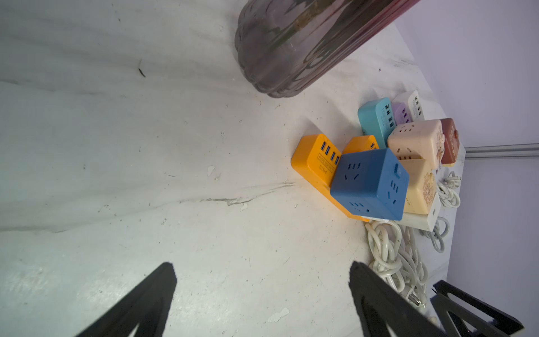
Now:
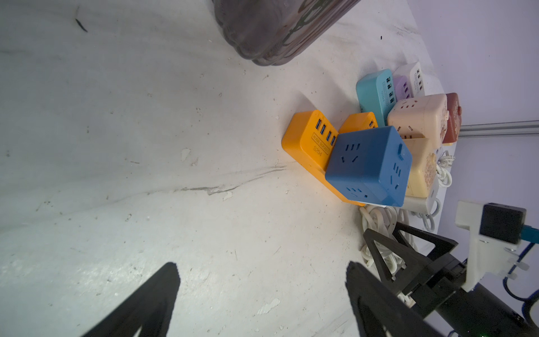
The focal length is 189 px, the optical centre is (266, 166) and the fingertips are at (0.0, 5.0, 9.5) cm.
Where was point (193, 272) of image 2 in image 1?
[213, 274]
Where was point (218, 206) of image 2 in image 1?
[235, 216]
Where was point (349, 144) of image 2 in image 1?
[351, 163]
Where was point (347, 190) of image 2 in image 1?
[350, 205]
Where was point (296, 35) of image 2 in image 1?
[306, 73]
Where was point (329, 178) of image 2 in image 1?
[334, 194]
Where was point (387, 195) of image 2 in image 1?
[386, 209]
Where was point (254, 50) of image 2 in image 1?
[269, 86]
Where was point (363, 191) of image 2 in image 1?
[365, 205]
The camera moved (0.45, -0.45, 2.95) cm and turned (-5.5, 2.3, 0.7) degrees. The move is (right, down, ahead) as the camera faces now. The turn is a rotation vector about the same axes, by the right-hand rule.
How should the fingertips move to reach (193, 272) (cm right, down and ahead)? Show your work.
Same point in image 1: (213, 274)
Lens distortion: small
Corrected for the turn = (213, 274) rotated by (5.5, -2.3, -0.7) degrees = (209, 253)
Parallax in y = 253 - 272 = -19 px
Pixels from centre = 253 - 166 = 87 px
Depth = (focal length * move down - pixels from centre * move ahead) / parallax = (189 * (-0.45) - 87 * 2.95) / (-19) = (-85.05 - 256.65) / (-19) = -341.7 / (-19) = 18.0 cm
Right of the camera ≈ -6.9 cm
Down from the camera ≈ 9.5 cm
From the fingertips = (right, down, depth) - fingertips = (-6.9, 9.5, 18.0) - (0.0, 5.0, 9.5) = (-6.9, 4.5, 8.5) cm
Between the fingers? no
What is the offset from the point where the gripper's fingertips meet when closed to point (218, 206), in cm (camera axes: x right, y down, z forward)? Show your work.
Same point in image 1: (235, 216)
Lens distortion: small, but non-square pixels can throw off triangulation
Estimated depth ≈ 18.1 cm
Right of the camera ≈ -4.6 cm
Down from the camera ≈ 3.6 cm
From the fingertips = (right, down, depth) - fingertips = (-4.6, 3.6, 18.1) - (0.0, 5.0, 9.5) = (-4.6, -1.4, 8.6) cm
Between the fingers? no
